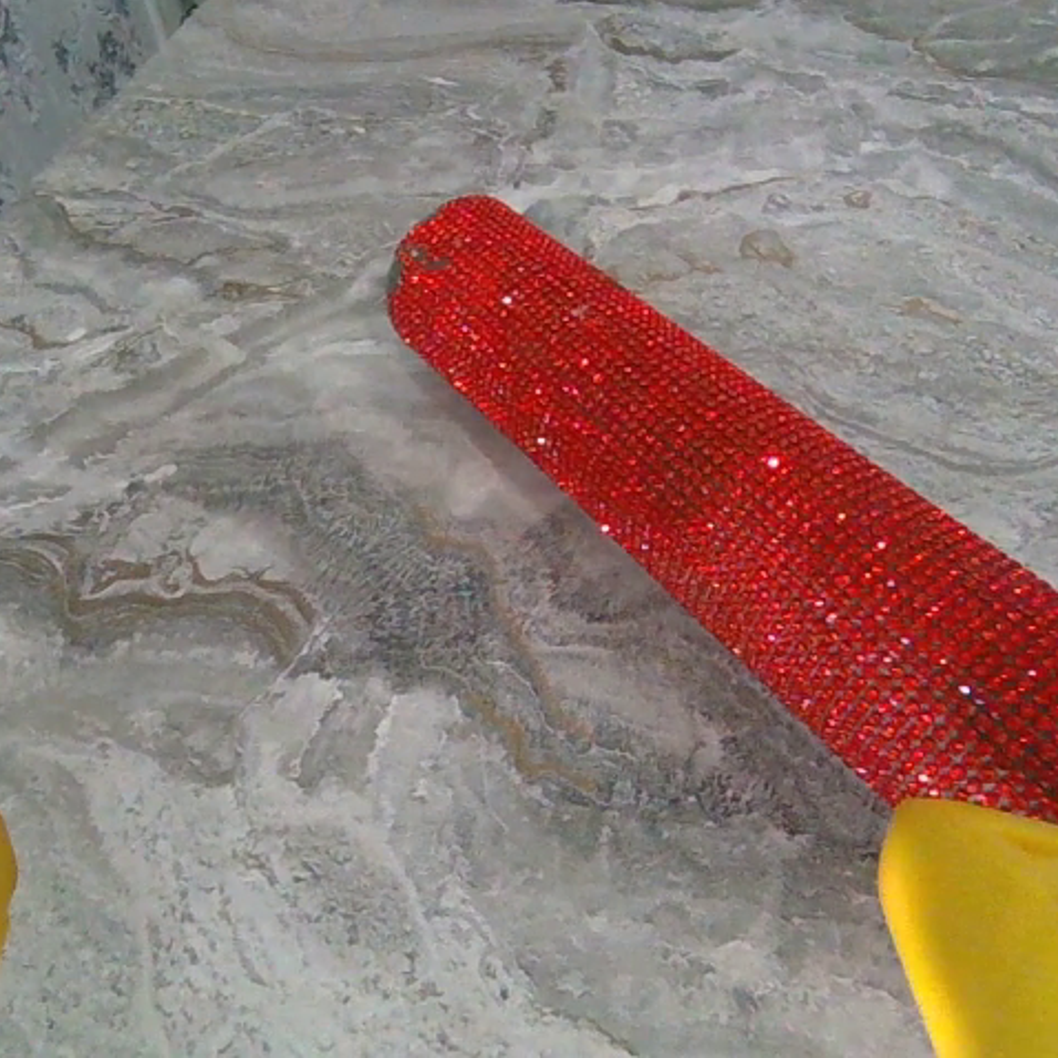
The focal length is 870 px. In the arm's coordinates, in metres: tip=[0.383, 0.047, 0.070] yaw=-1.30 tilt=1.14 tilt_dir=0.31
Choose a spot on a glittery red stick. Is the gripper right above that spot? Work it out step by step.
Glittery red stick: at (941, 669)
Where the gripper would land: (469, 971)
Offset right in the image ≈ 0.067 m
Offset up in the image ≈ 0.028 m
Image right, in the arm's axes = (cos(yaw), sin(yaw)) = (cos(-1.30), sin(-1.30)) = (0.267, -0.964)
Image up, in the arm's axes = (-sin(yaw), cos(yaw)) = (0.964, 0.267)
Move = offset right × image right + offset up × image up = 0.067 × (0.267, -0.964) + 0.028 × (0.964, 0.267) = (0.045, -0.057) m
New position = tip + move = (0.383, 0.047) + (0.045, -0.057) = (0.428, -0.010) m
Length of the move = √(0.045² + (-0.057)²) = 0.073 m
Lined up (within 0.02 m)? 0.073 ≥ 0.02, so no
